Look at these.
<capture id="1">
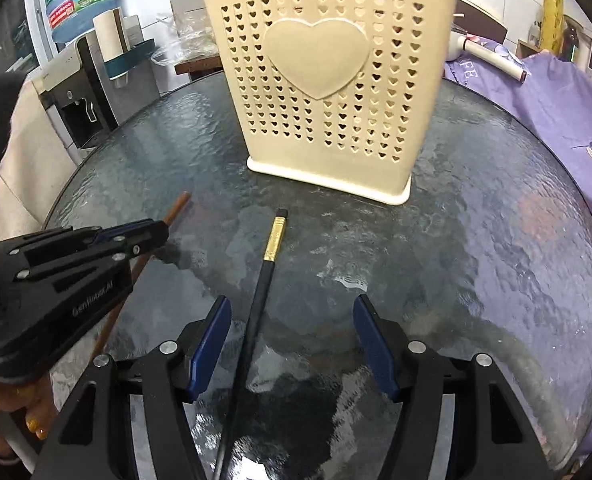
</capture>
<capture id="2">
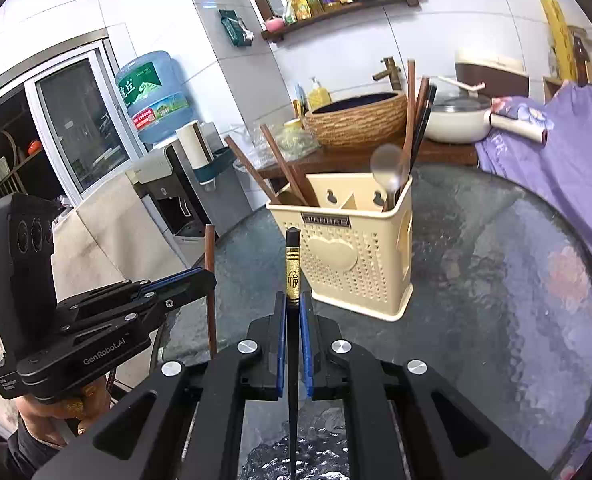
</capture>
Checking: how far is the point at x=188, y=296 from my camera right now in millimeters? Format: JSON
{"result_mm": 146}
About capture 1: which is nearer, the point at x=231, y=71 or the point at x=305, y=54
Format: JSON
{"result": "point at x=305, y=54"}
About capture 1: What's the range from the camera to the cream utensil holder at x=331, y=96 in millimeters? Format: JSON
{"result_mm": 122}
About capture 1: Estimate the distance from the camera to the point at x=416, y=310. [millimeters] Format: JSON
{"result_mm": 124}
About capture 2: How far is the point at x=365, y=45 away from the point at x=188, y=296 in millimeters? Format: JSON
{"result_mm": 1149}
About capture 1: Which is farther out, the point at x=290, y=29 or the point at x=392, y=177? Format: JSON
{"result": "point at x=392, y=177"}
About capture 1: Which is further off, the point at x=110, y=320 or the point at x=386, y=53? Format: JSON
{"result": "point at x=110, y=320"}
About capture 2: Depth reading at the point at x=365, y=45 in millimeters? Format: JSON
{"result_mm": 787}
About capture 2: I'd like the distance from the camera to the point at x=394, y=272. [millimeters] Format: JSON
{"result_mm": 222}
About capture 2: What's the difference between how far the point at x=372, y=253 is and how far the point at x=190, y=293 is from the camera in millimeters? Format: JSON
{"result_mm": 67}
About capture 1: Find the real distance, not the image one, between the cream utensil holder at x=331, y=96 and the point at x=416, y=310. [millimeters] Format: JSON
{"result_mm": 130}
